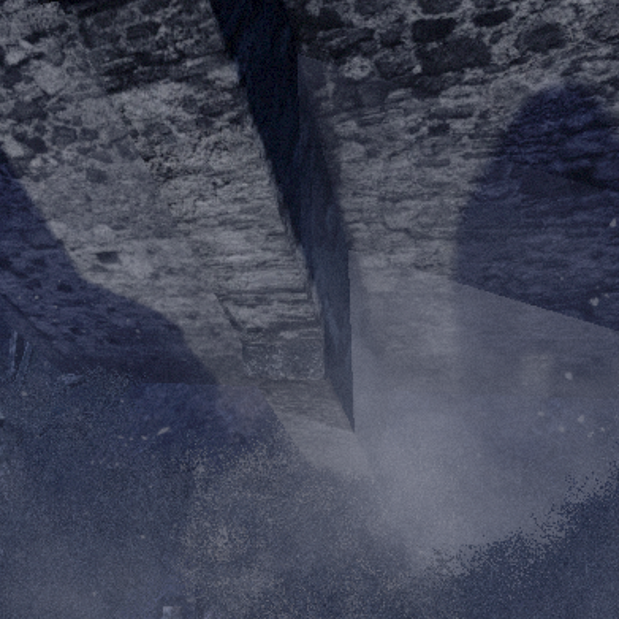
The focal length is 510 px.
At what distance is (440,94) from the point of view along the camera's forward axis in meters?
3.08

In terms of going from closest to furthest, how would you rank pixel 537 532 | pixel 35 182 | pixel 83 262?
pixel 35 182, pixel 537 532, pixel 83 262

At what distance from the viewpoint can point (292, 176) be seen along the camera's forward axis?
286 cm

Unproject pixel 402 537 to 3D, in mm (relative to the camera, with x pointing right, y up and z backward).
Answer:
(778, -1967, -4505)

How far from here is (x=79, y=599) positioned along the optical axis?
4862mm

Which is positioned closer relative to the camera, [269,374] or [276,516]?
[269,374]

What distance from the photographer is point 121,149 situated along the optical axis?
3.73 m

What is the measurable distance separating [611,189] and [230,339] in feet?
12.1

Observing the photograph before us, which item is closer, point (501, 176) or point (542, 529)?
point (501, 176)

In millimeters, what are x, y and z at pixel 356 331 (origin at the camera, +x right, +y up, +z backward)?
(382, -188, -4414)

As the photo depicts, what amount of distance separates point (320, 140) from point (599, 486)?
3.59 metres

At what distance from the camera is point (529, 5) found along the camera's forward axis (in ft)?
8.73

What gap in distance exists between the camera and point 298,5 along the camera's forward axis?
278 centimetres

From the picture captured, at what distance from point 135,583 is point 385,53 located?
5.08 m

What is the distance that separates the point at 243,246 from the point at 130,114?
91 cm

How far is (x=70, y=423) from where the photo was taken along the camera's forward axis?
20.6 feet

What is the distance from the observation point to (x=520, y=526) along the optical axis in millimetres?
4485

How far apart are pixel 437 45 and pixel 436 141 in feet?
1.99

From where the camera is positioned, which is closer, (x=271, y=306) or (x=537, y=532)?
(x=271, y=306)

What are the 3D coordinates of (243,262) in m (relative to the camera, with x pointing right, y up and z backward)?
(-0.41, 0.28, -2.96)

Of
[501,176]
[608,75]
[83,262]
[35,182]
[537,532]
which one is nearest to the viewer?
[608,75]

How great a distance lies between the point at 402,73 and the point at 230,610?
450 cm

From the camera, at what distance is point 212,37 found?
2.00m
